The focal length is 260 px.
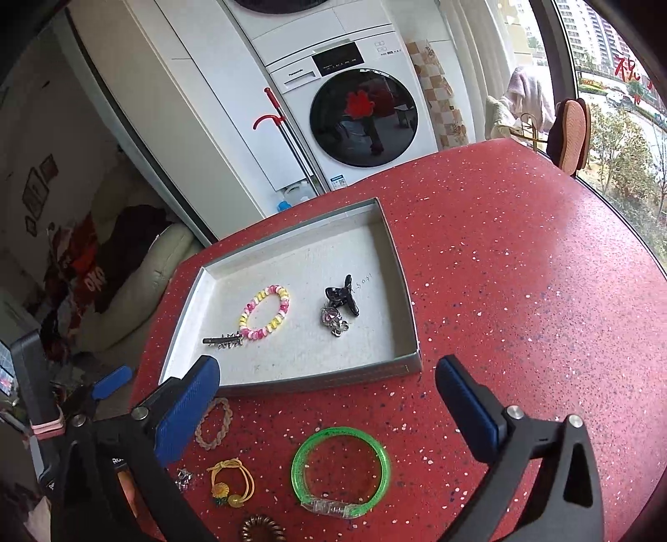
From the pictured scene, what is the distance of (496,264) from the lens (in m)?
0.211

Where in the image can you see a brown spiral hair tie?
(263, 530)

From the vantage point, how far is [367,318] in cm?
23.4

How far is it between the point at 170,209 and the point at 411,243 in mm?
1371

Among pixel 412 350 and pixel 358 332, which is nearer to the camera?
pixel 412 350

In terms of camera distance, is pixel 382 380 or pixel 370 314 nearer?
pixel 382 380

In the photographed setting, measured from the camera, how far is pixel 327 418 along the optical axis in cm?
19.0

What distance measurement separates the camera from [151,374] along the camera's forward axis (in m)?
0.330

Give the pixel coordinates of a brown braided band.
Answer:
(215, 423)

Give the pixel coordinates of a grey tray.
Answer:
[396,268]

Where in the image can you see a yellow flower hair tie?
(229, 484)

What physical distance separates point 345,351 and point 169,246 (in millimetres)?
1002

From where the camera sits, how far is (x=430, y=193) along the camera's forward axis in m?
0.320

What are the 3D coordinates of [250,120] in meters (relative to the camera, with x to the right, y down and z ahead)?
(-0.351, -0.765, 0.978)

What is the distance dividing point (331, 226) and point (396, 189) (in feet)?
0.409

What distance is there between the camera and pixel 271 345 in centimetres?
26.1

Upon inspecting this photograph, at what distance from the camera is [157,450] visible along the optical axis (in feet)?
0.172

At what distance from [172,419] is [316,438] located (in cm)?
13.6

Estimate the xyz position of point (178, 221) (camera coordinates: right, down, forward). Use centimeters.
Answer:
(-74.6, -32.1, 111.0)

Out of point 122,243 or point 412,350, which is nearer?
point 412,350

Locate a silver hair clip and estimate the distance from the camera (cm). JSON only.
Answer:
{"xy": [223, 340], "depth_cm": 28.6}

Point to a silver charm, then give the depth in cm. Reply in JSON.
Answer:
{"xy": [334, 322], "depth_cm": 23.9}

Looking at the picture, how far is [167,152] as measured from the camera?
2.513ft
